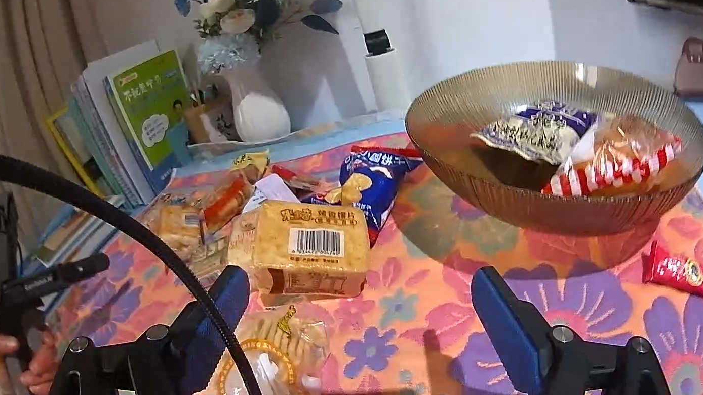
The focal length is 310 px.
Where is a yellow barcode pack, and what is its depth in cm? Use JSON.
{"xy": [293, 249], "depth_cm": 19.1}
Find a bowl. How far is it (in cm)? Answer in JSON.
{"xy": [514, 203], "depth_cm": 14.5}
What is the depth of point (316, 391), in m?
0.14
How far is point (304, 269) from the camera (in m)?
0.18
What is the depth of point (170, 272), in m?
0.29
